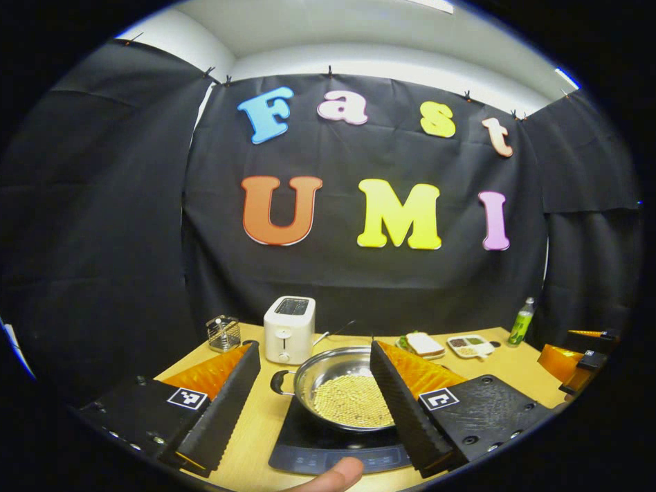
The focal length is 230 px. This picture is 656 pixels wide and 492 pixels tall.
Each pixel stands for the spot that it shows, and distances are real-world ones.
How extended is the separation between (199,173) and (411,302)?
3.521ft

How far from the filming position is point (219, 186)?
795 mm

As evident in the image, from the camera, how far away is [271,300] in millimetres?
807

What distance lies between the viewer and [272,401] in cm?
34.9

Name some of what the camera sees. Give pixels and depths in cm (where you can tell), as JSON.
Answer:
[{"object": "induction cooktop", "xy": [323, 451]}, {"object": "toaster", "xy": [290, 329], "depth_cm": 49.6}]

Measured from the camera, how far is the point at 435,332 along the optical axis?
80.8cm

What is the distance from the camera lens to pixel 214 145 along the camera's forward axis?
2.593ft

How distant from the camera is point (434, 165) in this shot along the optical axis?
83.6 centimetres

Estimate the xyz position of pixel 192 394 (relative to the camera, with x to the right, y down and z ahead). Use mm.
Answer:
(-55, 69, 58)

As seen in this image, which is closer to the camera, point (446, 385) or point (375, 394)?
point (446, 385)

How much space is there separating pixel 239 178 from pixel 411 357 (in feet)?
2.937

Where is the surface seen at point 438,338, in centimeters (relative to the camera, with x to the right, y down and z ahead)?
(40.9, 38.0, 67.5)

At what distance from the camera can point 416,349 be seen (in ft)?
1.826

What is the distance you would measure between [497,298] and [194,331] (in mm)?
1388

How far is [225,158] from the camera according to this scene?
0.800 m

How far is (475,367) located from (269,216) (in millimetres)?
924

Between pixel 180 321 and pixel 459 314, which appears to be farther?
pixel 459 314

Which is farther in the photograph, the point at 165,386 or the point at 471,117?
the point at 471,117
